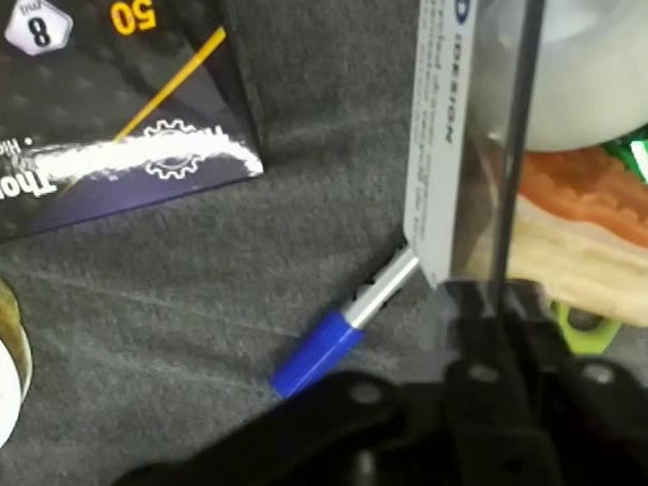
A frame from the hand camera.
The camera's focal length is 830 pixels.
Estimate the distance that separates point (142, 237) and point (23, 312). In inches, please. About 2.5 in.
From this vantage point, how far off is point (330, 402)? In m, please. About 0.117 m.
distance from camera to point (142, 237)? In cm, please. About 34.9 cm.
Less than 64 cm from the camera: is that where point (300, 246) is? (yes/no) Yes.
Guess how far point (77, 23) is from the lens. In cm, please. About 25.2 cm.
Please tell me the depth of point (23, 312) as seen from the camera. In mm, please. About 359 mm.
